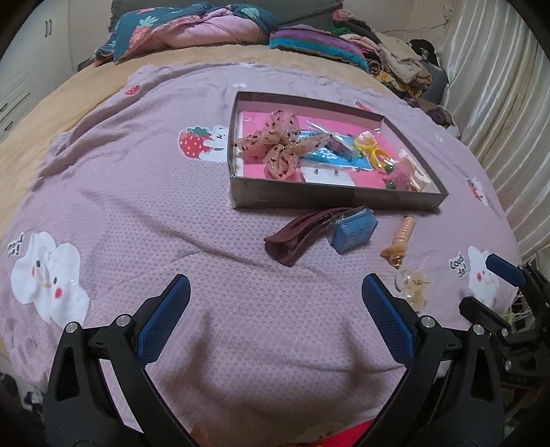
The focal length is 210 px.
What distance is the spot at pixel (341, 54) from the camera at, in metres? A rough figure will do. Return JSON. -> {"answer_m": 0.90}
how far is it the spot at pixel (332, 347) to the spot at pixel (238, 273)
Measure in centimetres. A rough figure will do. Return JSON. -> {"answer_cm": 10}
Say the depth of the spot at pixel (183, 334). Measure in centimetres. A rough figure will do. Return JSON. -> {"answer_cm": 13}
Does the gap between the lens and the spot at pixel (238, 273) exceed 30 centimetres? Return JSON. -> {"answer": false}
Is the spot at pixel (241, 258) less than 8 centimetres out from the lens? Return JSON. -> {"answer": false}
